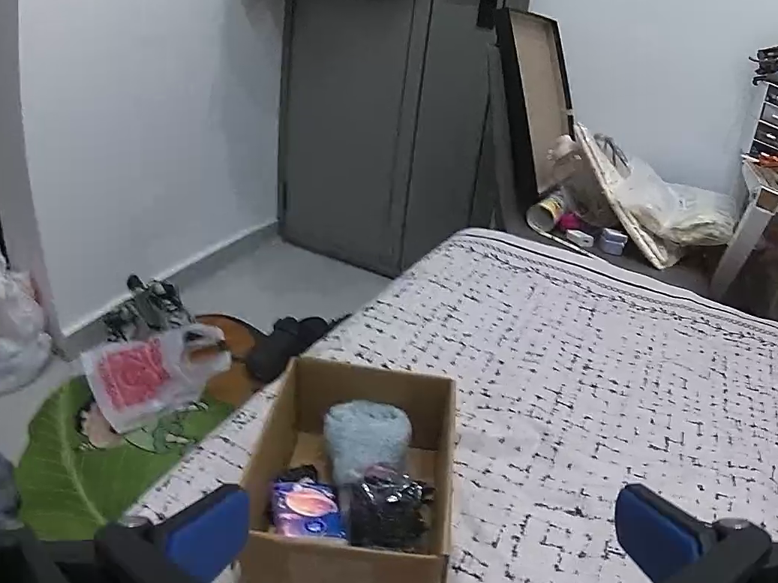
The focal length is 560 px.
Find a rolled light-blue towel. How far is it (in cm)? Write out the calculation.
Location: (367, 437)
Edge pixels: (326, 447), (410, 430)
Apparent span = √((410 − 326)² + (447 − 430)²) = 86 px
Actual span ≈ 7.5 cm
Distance from the camera = focal length × actual span ÷ apparent span = 560 × 7.5 ÷ 86 = 48.8 cm
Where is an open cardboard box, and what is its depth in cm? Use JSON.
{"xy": [292, 565], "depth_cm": 36.9}
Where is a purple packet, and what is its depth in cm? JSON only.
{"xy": [307, 510], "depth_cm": 42.6}
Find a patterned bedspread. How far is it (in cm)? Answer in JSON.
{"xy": [593, 381], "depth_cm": 68.6}
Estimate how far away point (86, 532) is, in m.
0.870
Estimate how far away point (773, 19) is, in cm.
95.0
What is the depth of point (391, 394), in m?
0.526
